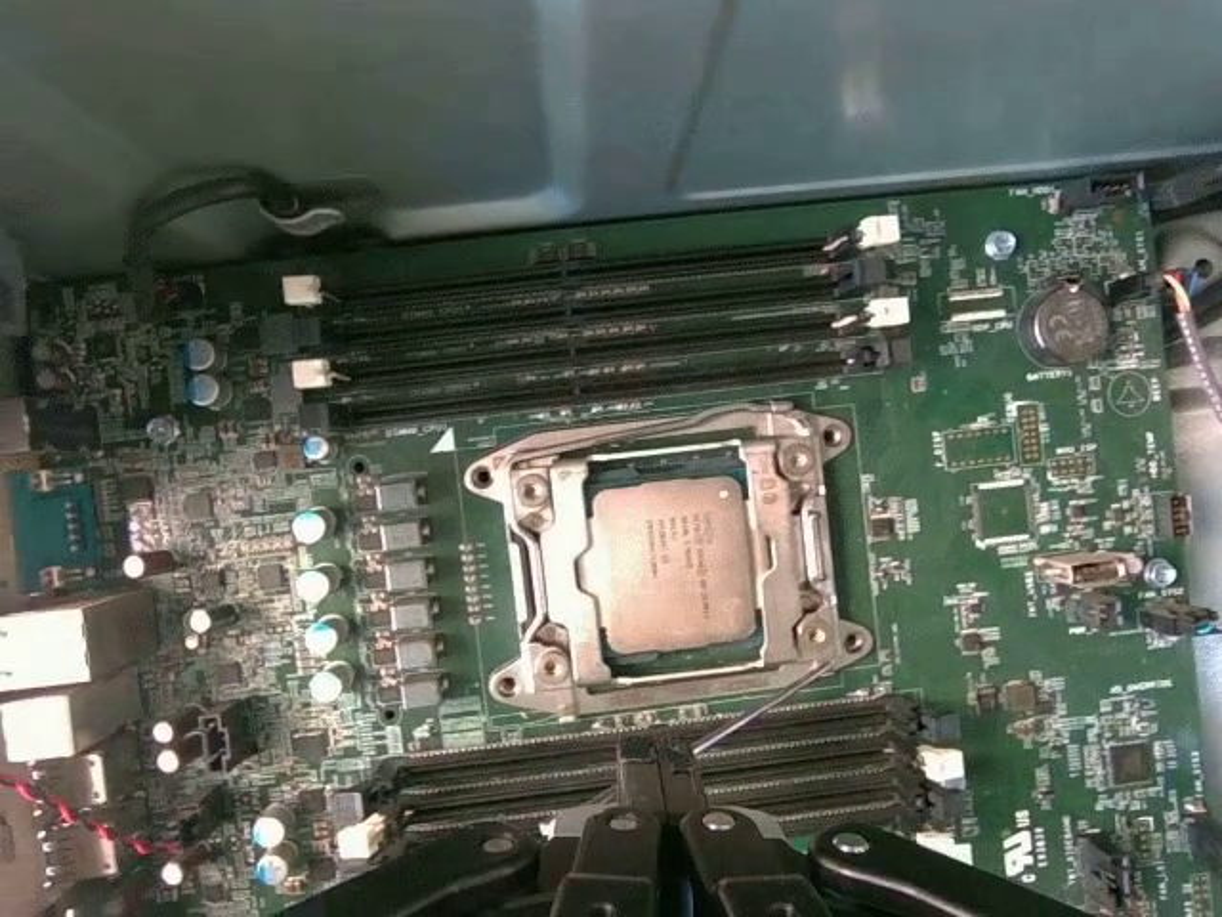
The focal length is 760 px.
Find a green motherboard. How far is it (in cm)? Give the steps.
Pixel: (464, 486)
Edge pixels: (16, 576), (1182, 547)
Apparent size = √((1182 - 16)² + (576 - 547)²) = 1166 px
Real size ≈ 30.8 cm
Distance from the camera = focal length × real size / apparent size = 760 × 30.8 / 1166 = 20.1 cm
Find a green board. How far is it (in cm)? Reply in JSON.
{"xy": [999, 459], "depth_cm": 20.6}
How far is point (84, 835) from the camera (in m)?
0.183
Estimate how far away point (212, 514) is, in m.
0.198
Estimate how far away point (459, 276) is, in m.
0.199
